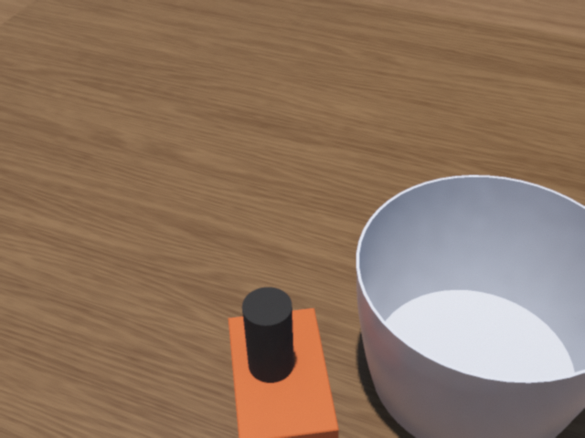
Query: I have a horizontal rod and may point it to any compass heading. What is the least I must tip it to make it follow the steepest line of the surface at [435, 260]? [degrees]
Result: 80°
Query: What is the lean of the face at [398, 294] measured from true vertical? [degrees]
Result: 12°
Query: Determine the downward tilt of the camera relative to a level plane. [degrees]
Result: 43°
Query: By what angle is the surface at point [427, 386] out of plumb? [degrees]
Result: 4°
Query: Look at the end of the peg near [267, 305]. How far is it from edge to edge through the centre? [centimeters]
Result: 2.1 centimetres
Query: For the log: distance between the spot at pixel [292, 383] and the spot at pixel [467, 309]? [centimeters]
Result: 10.2 centimetres
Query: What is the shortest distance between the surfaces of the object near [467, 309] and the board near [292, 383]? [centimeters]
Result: 1.9 centimetres
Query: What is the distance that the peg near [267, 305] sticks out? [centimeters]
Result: 4.1 centimetres
